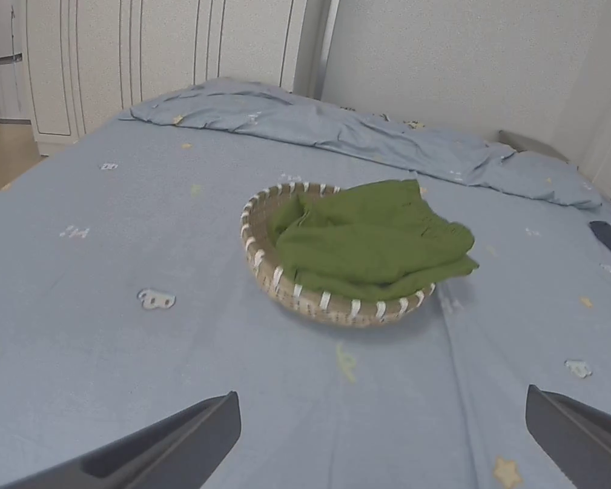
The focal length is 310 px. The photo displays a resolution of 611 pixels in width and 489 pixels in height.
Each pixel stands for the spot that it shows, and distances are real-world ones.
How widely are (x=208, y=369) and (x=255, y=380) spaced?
5.2 centimetres

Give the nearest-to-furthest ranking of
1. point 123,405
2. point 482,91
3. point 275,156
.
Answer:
point 123,405
point 275,156
point 482,91

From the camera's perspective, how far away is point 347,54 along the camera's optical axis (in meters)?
1.60

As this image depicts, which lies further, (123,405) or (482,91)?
(482,91)

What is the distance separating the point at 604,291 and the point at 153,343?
82.1 cm

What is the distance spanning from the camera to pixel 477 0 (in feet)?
4.16

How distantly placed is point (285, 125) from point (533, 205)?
0.78 metres

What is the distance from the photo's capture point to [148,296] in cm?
39.8

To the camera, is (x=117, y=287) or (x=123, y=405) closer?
(x=123, y=405)

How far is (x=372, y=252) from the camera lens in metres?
0.34

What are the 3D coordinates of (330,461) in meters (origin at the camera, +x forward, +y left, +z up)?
(0.257, -0.014, -0.200)

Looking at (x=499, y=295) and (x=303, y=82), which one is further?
(x=303, y=82)

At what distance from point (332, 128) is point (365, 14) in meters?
1.10

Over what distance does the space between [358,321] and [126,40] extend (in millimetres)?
1654

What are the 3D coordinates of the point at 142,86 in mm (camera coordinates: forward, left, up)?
(1387, 815, 739)

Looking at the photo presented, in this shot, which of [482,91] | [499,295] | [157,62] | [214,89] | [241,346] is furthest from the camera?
[482,91]

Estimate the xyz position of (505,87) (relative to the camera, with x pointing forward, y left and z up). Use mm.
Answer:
(1499, -1152, 964)

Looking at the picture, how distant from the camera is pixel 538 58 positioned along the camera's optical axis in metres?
1.35

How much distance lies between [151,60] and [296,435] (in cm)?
161.8

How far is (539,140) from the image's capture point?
162.7 centimetres

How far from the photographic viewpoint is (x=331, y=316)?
0.33m

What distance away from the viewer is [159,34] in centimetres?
123.0

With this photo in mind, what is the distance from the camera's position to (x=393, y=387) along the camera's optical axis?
1.050 feet
